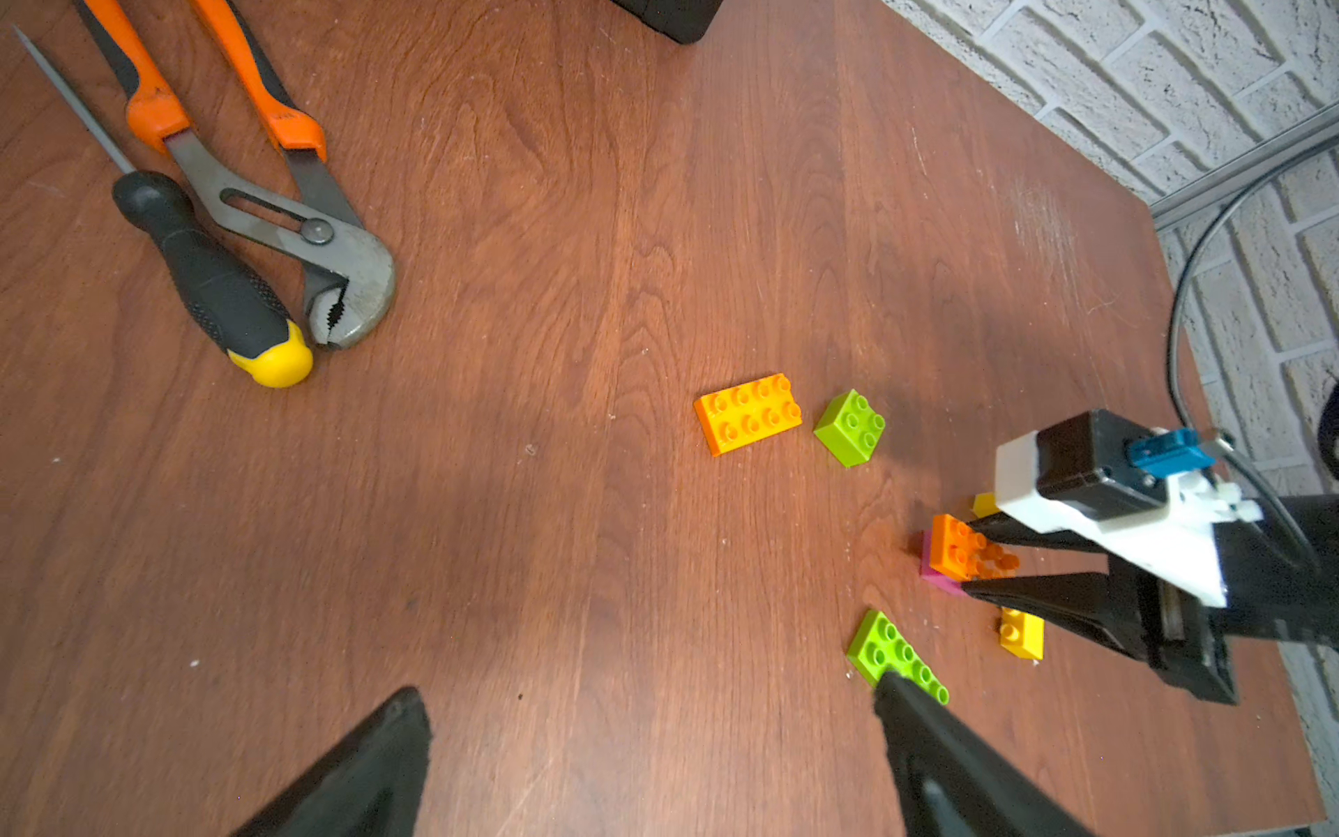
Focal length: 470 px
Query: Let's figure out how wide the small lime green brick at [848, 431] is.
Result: about 3.8 centimetres
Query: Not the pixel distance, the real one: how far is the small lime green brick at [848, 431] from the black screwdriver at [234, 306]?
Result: about 30.0 centimetres
